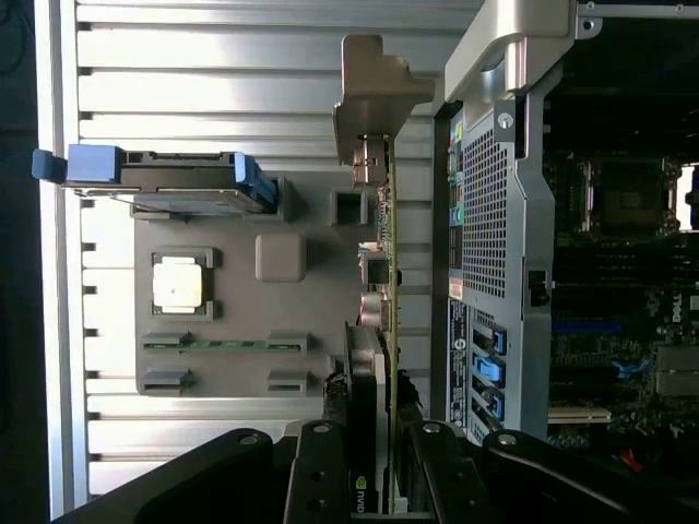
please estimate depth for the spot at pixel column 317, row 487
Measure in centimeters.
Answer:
8.0 cm
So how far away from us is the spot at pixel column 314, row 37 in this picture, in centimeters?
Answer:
39.1 cm
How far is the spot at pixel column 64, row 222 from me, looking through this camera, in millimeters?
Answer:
398 mm
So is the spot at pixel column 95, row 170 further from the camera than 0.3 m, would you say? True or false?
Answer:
false
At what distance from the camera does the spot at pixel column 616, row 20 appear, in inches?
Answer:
9.3 in
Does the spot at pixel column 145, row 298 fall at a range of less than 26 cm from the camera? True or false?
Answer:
false
